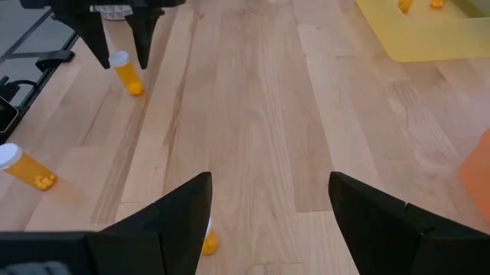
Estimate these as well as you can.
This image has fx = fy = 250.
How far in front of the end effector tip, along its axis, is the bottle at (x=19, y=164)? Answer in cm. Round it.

12 centimeters

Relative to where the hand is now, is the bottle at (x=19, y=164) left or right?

left

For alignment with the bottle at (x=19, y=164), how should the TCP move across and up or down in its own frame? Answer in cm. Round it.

23 centimeters left / 5 centimeters down

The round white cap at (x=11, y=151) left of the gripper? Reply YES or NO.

YES

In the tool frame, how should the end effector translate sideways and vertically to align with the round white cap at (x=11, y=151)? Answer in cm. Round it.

24 centimeters left / 4 centimeters down

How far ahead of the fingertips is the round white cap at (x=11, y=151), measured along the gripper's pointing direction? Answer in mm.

122 millimeters

